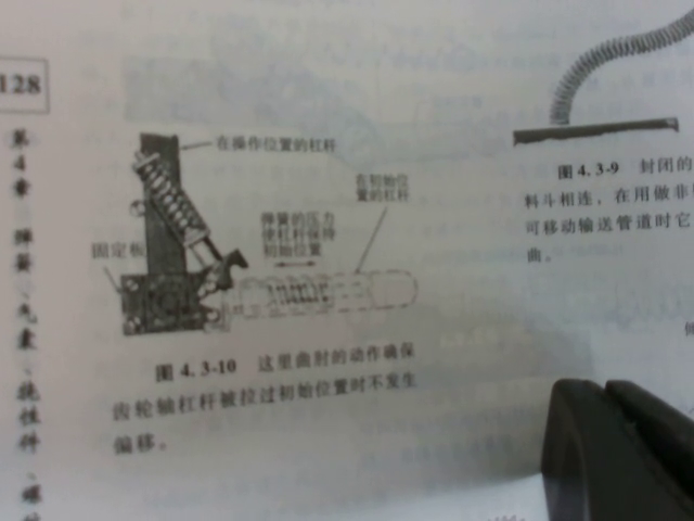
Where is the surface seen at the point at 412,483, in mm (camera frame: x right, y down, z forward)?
(13, 38, 118)

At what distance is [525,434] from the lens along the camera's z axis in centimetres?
12.2

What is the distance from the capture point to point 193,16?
0.115 m

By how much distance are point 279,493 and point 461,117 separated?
7.6 cm

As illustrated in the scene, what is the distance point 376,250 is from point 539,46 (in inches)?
2.02

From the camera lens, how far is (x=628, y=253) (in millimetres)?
128

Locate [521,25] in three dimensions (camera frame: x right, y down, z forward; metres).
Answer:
(0.034, -0.047, 0.127)

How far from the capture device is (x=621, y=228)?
128 mm

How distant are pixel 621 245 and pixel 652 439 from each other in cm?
4.7

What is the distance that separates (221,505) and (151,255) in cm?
4.4

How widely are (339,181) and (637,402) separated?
61 millimetres

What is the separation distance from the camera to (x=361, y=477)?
11.6cm

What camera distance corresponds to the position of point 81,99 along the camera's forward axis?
0.361ft

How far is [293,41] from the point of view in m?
0.118

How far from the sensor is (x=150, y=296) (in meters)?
0.110

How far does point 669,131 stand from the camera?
13.2 centimetres

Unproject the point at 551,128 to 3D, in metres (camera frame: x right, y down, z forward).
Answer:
(0.040, -0.027, 0.127)
